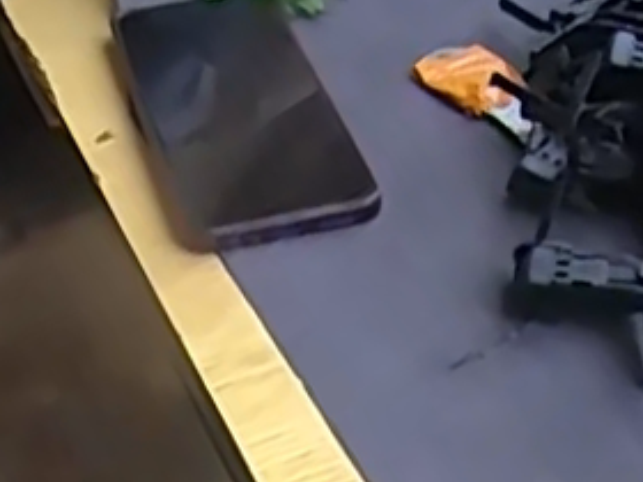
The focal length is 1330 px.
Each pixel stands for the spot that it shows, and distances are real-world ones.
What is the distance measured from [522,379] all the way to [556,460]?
3.8 cm

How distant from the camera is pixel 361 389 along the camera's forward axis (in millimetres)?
441

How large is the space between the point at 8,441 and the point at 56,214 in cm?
15.2

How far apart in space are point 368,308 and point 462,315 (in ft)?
0.109

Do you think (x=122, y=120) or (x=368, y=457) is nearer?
(x=368, y=457)

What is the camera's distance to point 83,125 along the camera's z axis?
564 mm

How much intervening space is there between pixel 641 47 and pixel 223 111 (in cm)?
33.6

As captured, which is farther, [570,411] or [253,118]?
[253,118]

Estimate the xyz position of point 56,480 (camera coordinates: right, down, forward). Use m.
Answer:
(-0.152, 0.138, 0.766)

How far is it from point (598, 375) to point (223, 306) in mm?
133

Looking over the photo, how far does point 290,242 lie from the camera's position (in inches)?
19.56

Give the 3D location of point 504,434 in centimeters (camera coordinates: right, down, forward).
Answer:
(5.9, 6.3, 42.8)

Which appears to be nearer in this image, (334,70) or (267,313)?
(267,313)

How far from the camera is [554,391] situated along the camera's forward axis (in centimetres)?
44.3

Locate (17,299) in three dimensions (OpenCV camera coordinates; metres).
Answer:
(-0.154, 0.030, 0.676)

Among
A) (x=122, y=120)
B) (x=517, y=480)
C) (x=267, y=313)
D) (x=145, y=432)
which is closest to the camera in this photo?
(x=517, y=480)

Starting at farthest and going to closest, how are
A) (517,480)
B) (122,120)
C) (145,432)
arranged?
(145,432) > (122,120) > (517,480)

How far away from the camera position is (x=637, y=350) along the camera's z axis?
1.470ft

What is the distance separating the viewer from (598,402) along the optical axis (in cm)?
43.6

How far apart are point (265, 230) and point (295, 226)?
11mm

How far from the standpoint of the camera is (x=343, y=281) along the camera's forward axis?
48.2cm

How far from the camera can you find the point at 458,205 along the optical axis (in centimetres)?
51.7

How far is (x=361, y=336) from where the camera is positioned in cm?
45.9
